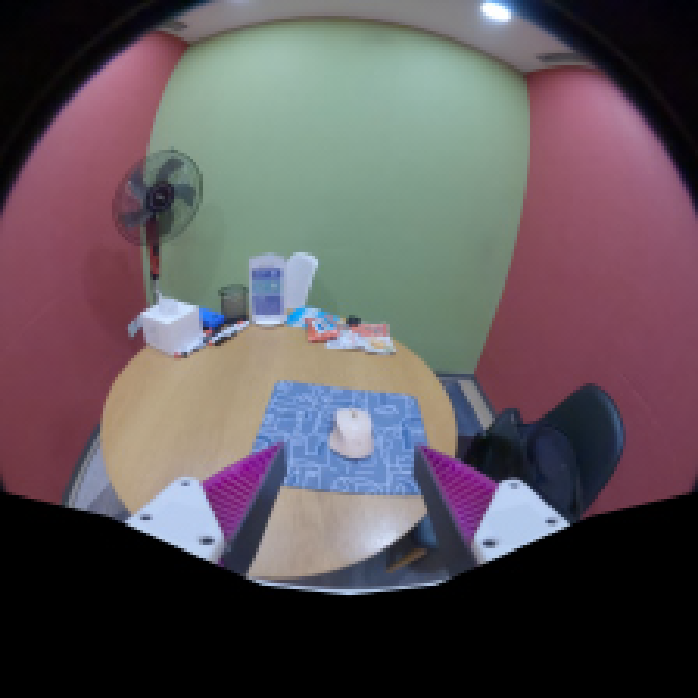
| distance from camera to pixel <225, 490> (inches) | 3.8 |
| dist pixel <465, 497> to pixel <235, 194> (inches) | 62.8 |
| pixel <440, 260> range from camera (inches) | 59.1 |
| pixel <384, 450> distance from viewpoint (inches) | 17.3 |
